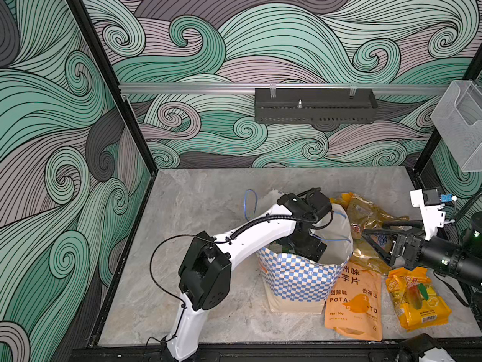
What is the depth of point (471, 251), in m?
0.430
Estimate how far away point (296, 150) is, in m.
1.224
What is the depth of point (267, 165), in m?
1.275
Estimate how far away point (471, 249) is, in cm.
42.8
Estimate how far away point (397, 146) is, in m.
1.222
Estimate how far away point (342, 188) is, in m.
1.187
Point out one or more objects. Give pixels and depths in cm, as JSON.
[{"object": "yellow snack bag", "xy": [412, 291], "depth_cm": 84.8}, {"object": "orange potato chips bag", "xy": [356, 287], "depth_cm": 86.6}]
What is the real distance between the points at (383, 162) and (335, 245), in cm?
60.5
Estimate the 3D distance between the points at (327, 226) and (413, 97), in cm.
65.2
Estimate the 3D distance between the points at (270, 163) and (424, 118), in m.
0.655
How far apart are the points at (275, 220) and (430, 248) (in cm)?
29.0
